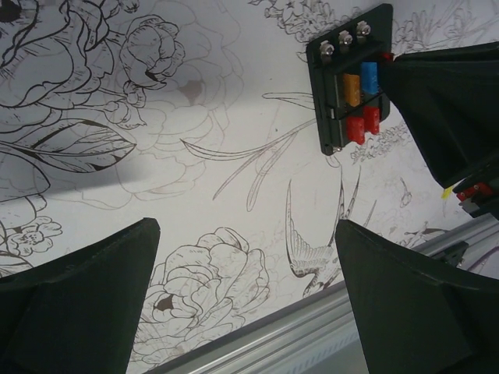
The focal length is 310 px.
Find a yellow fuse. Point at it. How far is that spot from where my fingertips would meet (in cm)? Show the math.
Where the fingertips would meet: pixel (237, 224), depth ≈ 15.0 cm
Yellow fuse: pixel (352, 81), depth ≈ 17.7 cm
Ahead = object depth - fingertip depth = 17.7 - 15.0 = 2.7 cm
Right of the fingertips ≈ 6.6 cm
Down from the fingertips ≈ -8.0 cm
Straight-line distance = sqrt(ahead^2 + right^2 + down^2) = sqrt(2.7^2 + 6.6^2 + (-8.0)^2) = 10.7 cm
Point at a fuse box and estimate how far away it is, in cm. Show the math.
Location: (345, 56)
Opposite edges: (349, 21), (349, 142)
Span in pixels = 142 - 21 = 121 px
Actual span ≈ 7.6 cm
Distance = focal length * actual span / span in pixels = 310 * 7.6 / 121 = 19.5 cm
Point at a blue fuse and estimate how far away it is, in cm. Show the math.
Location: (369, 68)
Opposite edges: (369, 62), (369, 93)
Span in pixels = 93 - 62 = 31 px
Actual span ≈ 1.9 cm
Distance = focal length * actual span / span in pixels = 310 * 1.9 / 31 = 19.0 cm
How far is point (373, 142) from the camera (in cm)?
26.6
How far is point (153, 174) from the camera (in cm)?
17.2
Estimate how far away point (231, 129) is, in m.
0.18
